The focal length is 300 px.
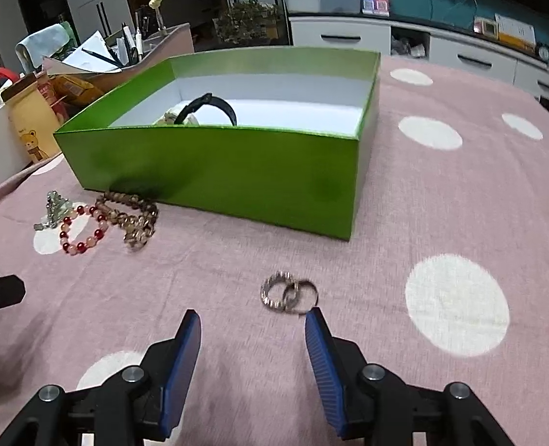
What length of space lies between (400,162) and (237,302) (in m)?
0.183

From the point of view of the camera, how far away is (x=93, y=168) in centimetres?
23.7

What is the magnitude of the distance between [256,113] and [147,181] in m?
0.167

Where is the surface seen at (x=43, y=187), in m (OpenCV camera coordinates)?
(-0.293, -0.051, 0.297)

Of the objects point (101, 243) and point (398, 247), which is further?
point (101, 243)

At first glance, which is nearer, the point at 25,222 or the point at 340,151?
the point at 340,151

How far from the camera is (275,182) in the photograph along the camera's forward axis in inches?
6.87

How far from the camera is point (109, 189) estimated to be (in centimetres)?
25.2

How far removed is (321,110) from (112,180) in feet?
0.766

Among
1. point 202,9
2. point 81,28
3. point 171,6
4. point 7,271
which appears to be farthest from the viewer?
point 202,9

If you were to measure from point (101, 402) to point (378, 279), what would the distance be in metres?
0.153

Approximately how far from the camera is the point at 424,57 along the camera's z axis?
57.04 inches

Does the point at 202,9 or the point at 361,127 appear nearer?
the point at 361,127

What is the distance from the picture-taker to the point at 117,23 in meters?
2.002

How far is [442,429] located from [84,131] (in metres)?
0.282

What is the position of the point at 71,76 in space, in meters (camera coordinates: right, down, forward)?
(-0.342, -0.260, 0.381)

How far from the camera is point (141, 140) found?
188mm

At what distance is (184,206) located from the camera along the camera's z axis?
0.227 metres

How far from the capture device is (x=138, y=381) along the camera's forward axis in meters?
0.067

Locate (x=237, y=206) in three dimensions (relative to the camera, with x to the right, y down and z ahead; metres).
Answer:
(-0.025, -0.011, 0.204)

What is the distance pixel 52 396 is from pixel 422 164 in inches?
11.22

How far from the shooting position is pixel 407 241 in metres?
0.184

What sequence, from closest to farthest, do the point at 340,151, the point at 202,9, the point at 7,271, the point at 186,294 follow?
the point at 340,151
the point at 186,294
the point at 7,271
the point at 202,9
